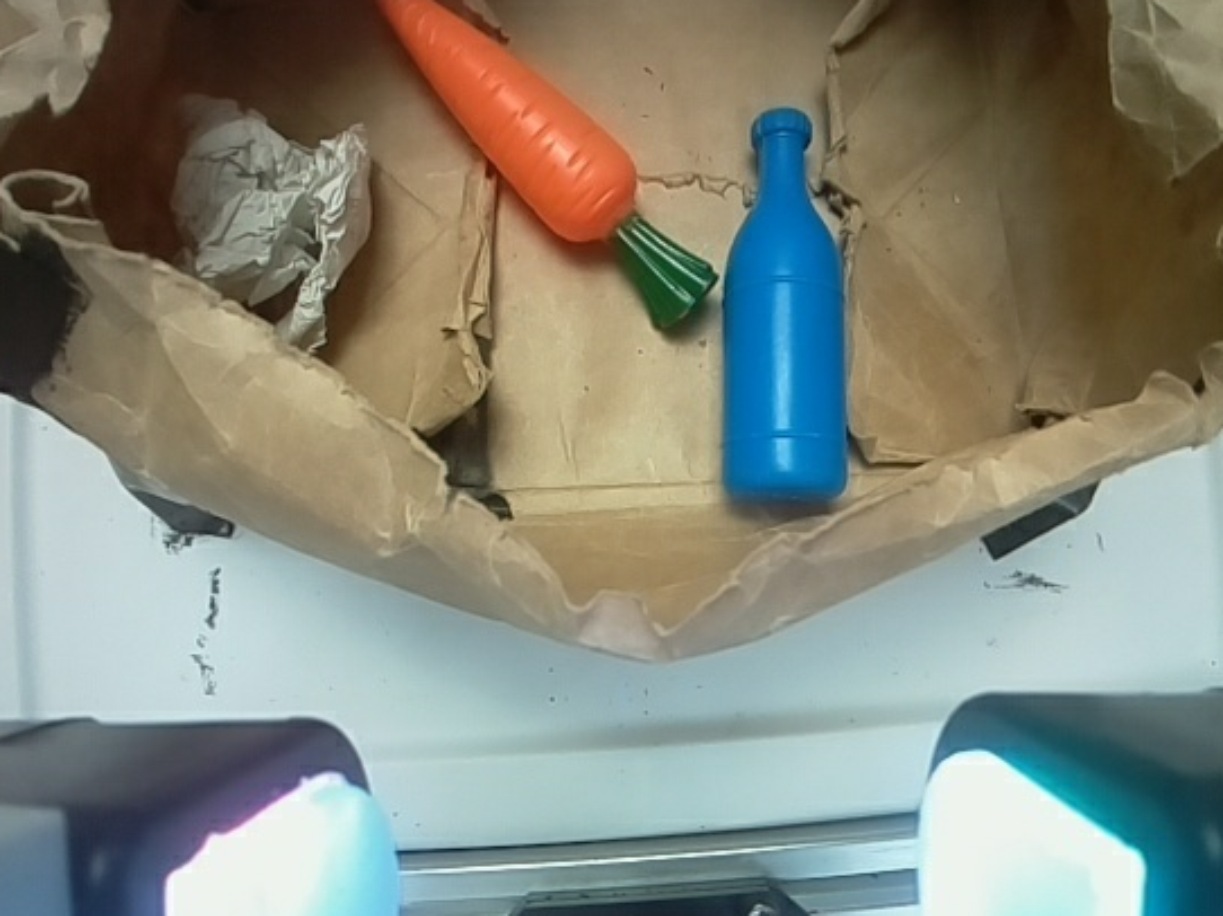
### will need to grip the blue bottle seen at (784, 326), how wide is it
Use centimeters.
3.2 centimeters

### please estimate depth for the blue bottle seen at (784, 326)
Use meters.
0.191 meters

